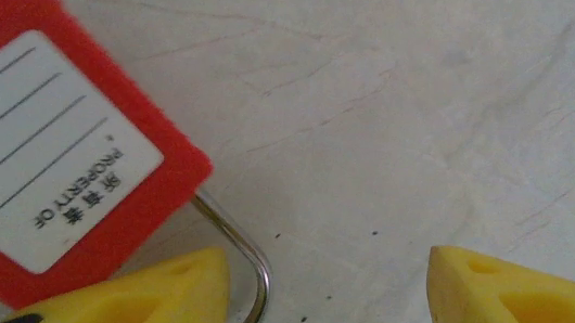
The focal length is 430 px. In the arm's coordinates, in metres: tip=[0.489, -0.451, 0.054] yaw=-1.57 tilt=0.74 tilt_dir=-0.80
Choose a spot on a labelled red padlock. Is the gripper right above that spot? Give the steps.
Labelled red padlock: at (64, 145)
Going straight down, the gripper lands at: (279, 245)
Gap right in the image: about -0.049 m
Gap up in the image: about 0.028 m
Image right, in the arm's axes = (cos(yaw), sin(yaw)) = (cos(-1.57), sin(-1.57)) = (0.001, -1.000)
Image up, in the arm's axes = (-sin(yaw), cos(yaw)) = (1.000, 0.001)
Move = gap right * image right + gap up * image up = -0.049 * (0.001, -1.000) + 0.028 * (1.000, 0.001) = (0.028, 0.049) m
Target = tip + move = (0.489, -0.451) + (0.028, 0.049) = (0.517, -0.402) m
Length of the move = sqrt(0.028^2 + 0.049^2) = 0.056 m
Lined up (within 0.02 m)? 0.056 >= 0.02, so no
